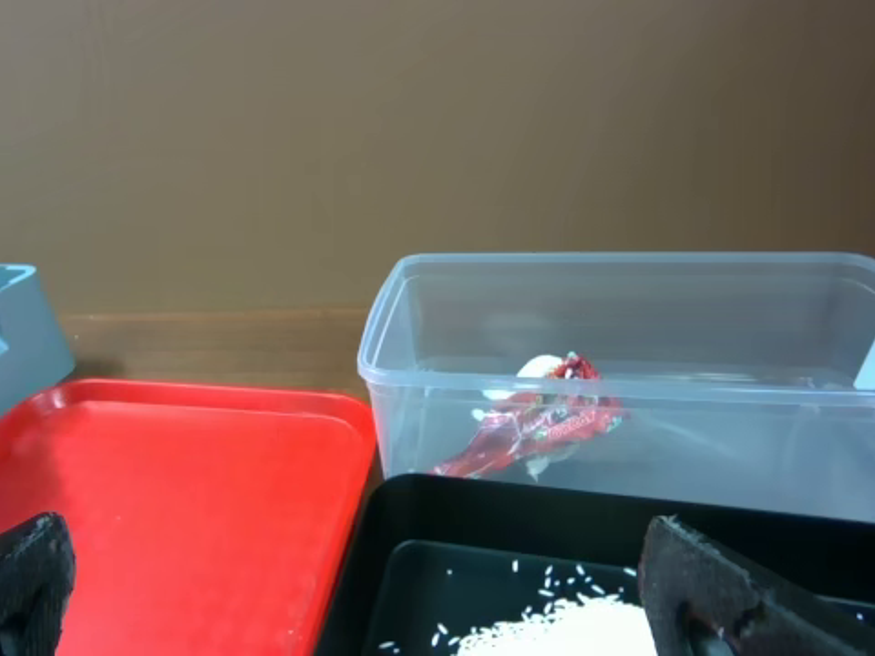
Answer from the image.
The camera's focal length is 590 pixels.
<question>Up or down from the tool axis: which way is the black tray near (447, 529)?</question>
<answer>down</answer>
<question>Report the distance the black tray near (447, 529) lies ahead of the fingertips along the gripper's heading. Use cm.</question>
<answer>18.0 centimetres</answer>
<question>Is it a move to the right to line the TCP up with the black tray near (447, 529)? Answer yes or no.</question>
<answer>yes</answer>
